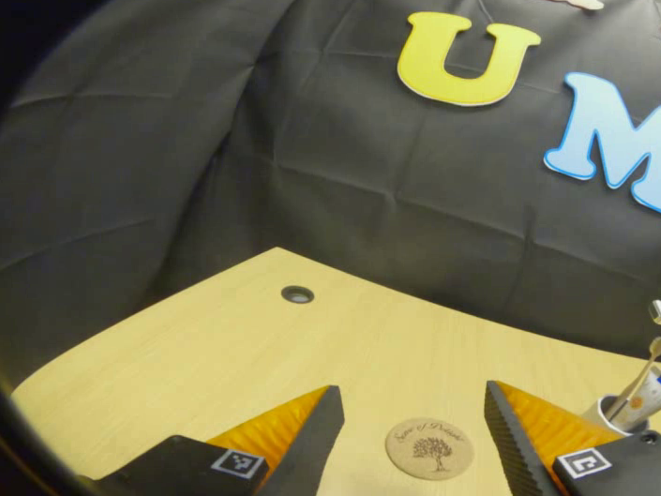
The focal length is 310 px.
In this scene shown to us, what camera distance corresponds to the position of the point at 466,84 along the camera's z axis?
24.63 inches

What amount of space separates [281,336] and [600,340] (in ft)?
2.741

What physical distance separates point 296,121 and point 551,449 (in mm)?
966

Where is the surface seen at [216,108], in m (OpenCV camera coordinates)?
(-0.423, -0.519, 0.868)

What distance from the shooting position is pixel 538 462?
5.2 cm

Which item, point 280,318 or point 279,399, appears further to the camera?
point 280,318

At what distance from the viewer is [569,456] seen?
45 millimetres

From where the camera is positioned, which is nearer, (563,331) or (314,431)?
(314,431)

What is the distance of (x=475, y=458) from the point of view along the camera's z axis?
0.775ft

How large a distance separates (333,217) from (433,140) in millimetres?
362

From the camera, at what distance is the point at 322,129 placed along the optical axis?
0.819 meters

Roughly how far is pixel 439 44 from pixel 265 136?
61.5 cm

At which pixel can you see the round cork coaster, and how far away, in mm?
(429, 448), 256 mm

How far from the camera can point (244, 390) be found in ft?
1.041

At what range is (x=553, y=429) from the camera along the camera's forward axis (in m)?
0.067

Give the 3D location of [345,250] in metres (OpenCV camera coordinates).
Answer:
(0.042, 0.009, 0.848)

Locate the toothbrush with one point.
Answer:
(641, 372)

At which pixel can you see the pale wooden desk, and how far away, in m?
(238, 363), 0.361 m

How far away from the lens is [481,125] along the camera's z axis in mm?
632

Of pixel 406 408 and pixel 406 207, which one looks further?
pixel 406 207
